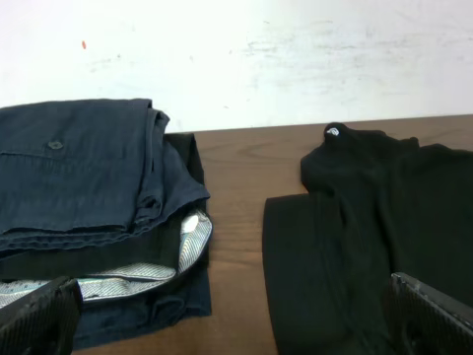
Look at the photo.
[request] Can you confirm the black cloth seen at (426, 212) lies to the right of the end effector?
[reply] Yep.
[request] What's the range from the camera to the black cloth seen at (426, 212) in m? Reply in plain English.
[reply] The black cloth seen at (426, 212) has a depth from the camera of 0.370 metres.
